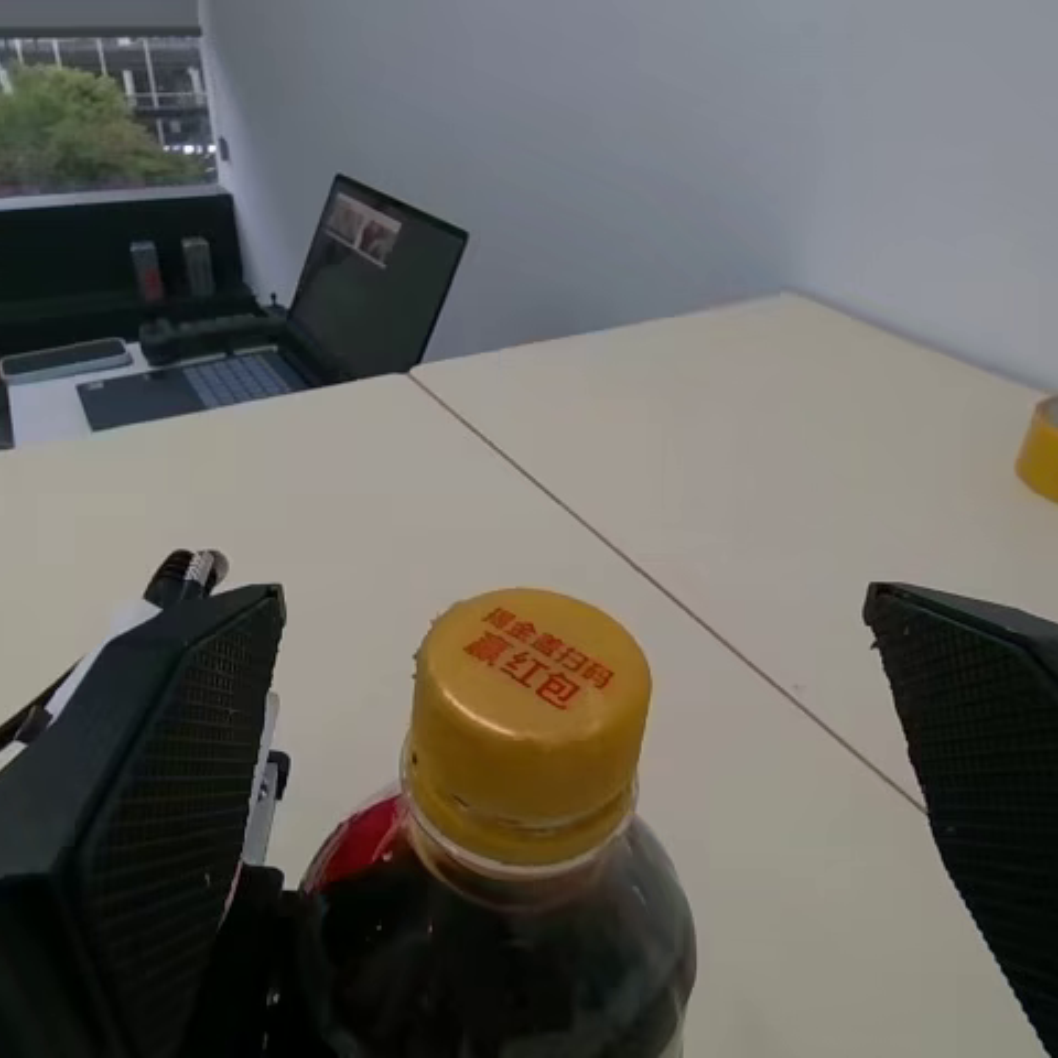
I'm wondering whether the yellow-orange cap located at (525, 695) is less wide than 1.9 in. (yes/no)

Yes.

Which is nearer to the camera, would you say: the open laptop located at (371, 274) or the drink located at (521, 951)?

drink

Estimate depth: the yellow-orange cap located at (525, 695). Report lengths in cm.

9.1

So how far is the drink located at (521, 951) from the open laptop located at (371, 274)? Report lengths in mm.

938

